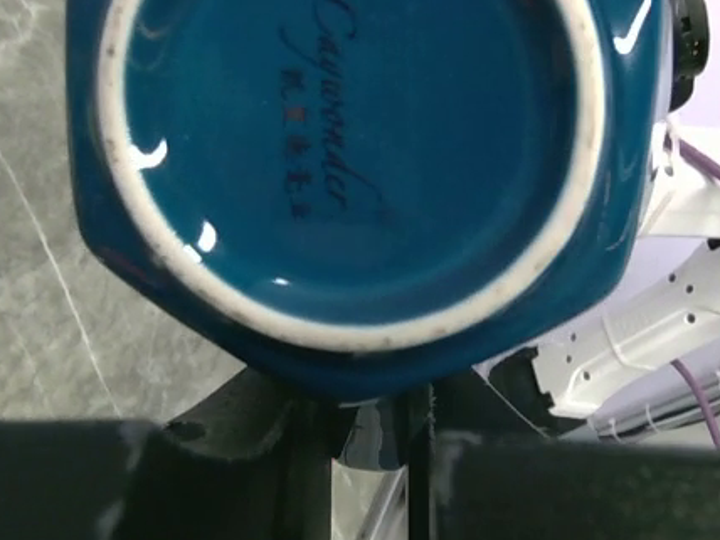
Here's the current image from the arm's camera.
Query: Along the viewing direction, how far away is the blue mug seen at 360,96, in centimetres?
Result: About 7.5 centimetres.
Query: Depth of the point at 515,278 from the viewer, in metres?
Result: About 0.071 metres.
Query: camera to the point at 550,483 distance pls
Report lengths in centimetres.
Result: About 3.3 centimetres.
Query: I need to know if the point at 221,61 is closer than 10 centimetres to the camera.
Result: Yes.
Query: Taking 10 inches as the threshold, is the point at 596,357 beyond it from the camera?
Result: Yes.
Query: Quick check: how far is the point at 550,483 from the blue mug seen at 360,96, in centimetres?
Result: About 5.2 centimetres.
